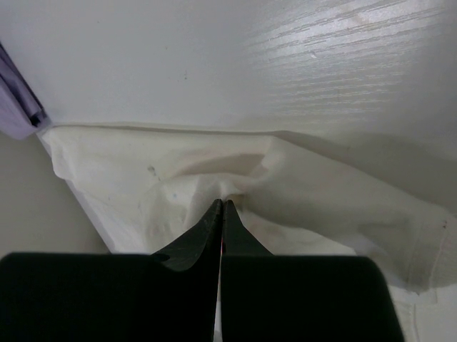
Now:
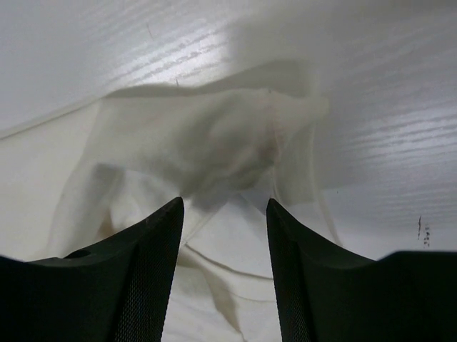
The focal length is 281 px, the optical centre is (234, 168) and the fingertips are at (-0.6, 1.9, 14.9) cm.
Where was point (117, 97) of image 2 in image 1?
[285, 138]
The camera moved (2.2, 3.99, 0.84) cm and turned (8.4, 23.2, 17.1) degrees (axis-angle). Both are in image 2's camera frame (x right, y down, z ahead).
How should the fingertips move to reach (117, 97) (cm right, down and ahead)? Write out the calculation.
Match in image 1: (285, 138)
Lens distortion: small
With the camera's turn undone = (285, 138) rotated by (-8.4, -23.2, -17.1) degrees = (166, 183)
Parallax in y = 183 - 97 = 86 px
Pixels from centre = 183 - 168 = 15 px
Depth = (focal length × move down - pixels from centre × move ahead) / parallax = (281 × 3.99 - 15 × 0.84) / 86 = (1121.19 - 12.6) / 86 = 1108.59 / 86 = 12.9 cm
Right of the camera = (x - centre x) × depth / focal length = (117 - 234) × 12.9 / 281 = -5.4 cm
Down from the camera = (y - centre y) × depth / focal length = (97 - 168) × 12.9 / 281 = -3.3 cm
From the fingertips = (right, down, depth) - fingertips = (-5.4, -3.3, 12.9) - (-0.6, 1.9, 14.9) = (-4.8, -5.2, -2.0) cm
Between the fingers? no
